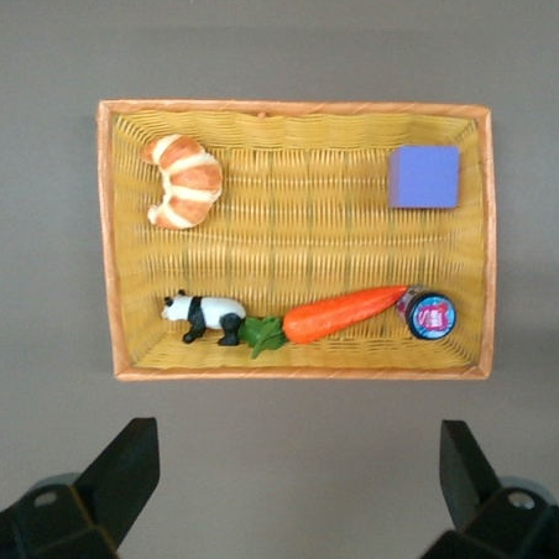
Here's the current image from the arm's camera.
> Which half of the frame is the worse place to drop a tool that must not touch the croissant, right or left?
left
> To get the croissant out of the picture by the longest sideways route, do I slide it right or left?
right
